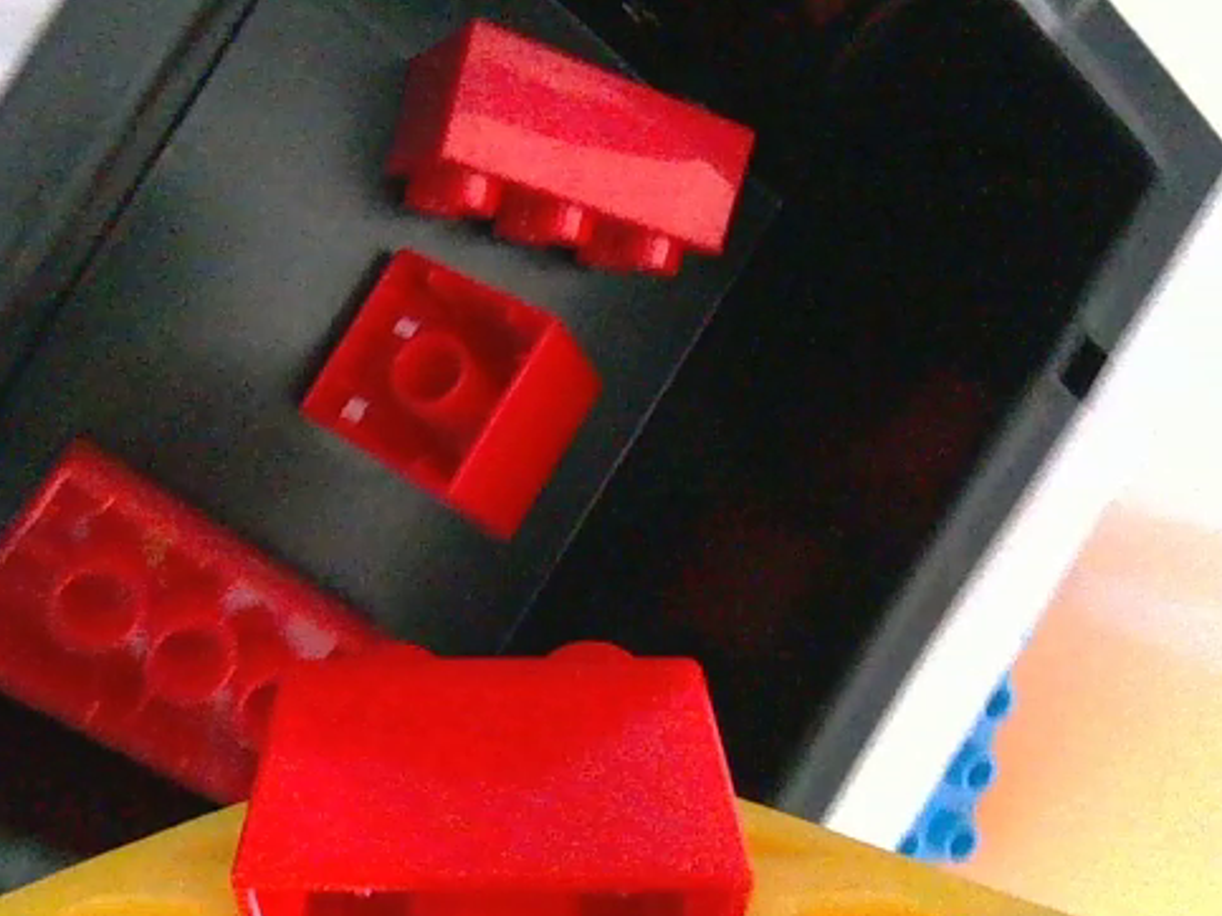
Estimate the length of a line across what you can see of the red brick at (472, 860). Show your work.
Actual size ≈ 3.2 cm
Edges: (236, 860), (747, 860)
Apparent size = 747 - 236 = 511 px
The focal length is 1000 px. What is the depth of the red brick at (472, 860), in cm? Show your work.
Depth = focal length · actual size / apparent size = 1000 · 3.2 / 511 = 6.3 cm
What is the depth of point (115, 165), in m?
0.09
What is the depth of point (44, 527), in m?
0.14
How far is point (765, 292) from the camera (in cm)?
18.3
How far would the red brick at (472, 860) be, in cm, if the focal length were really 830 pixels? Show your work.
Depth = focal length · actual size / apparent size = 830 · 3.2 / 511 = 5.2 cm
